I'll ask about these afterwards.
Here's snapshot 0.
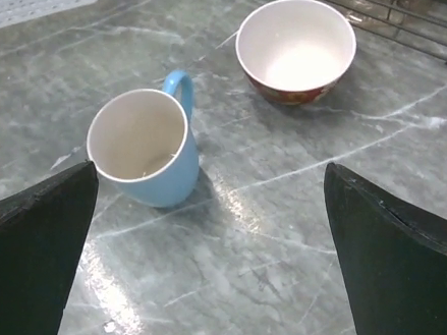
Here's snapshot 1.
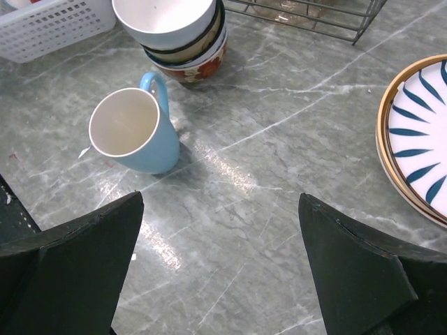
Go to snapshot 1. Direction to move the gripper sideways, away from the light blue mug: right.
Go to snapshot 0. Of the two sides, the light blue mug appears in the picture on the left.
